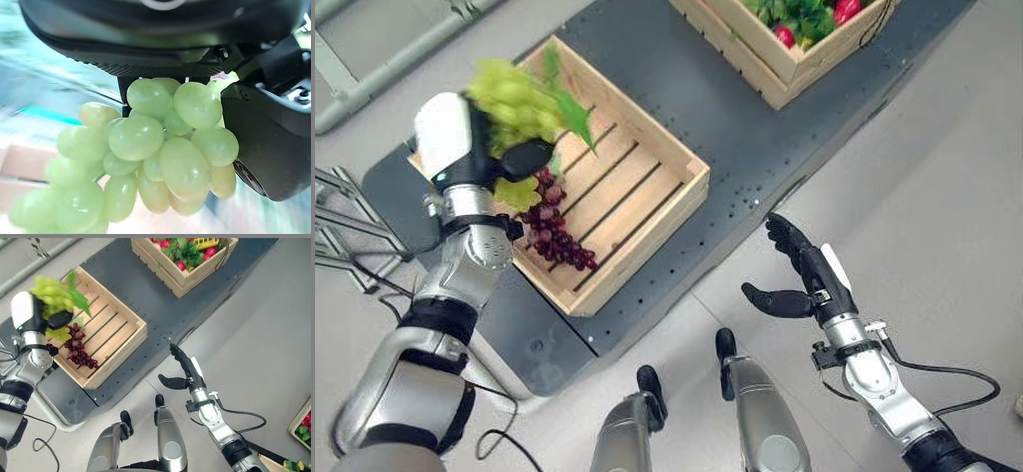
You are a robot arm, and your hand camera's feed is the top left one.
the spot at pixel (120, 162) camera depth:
4 inches
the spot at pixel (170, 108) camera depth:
4 inches
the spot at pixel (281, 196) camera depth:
3 inches
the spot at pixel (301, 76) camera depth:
2 inches
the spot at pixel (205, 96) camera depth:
3 inches
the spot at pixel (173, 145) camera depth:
3 inches
